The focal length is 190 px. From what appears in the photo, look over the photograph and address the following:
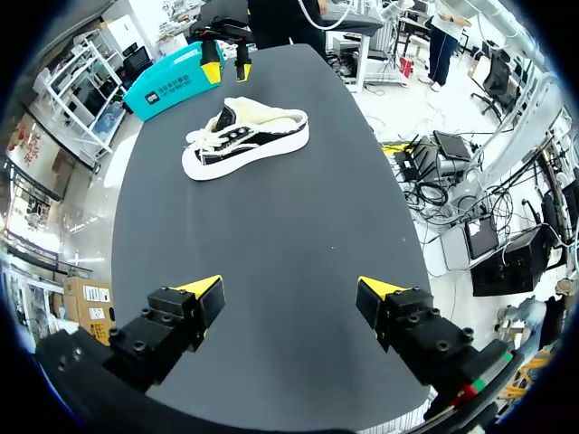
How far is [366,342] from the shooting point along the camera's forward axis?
0.23 meters

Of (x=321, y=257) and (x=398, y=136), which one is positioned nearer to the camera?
(x=321, y=257)

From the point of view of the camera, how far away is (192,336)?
61mm

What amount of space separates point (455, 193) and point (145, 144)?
4.929ft

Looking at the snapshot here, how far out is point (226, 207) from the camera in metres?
0.33

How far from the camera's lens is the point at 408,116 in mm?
1308

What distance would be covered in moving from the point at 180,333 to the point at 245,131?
0.30 metres

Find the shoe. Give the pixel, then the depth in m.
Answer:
(244,140), 0.305 m

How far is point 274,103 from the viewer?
0.41 metres

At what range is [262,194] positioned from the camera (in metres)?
0.33

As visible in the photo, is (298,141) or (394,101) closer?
(298,141)

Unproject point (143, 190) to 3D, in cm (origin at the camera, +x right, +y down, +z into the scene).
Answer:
(-37.9, -5.7, 38.1)

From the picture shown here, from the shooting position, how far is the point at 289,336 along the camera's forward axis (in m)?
0.24

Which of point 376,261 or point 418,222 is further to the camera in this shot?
point 418,222

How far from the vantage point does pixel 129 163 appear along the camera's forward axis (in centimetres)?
43.5

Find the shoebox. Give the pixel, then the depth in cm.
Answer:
[167, 86], 41.6 cm

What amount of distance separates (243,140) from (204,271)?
9.28 inches

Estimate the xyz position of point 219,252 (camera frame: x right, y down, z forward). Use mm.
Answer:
(-121, 68, 303)

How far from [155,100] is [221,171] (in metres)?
0.46
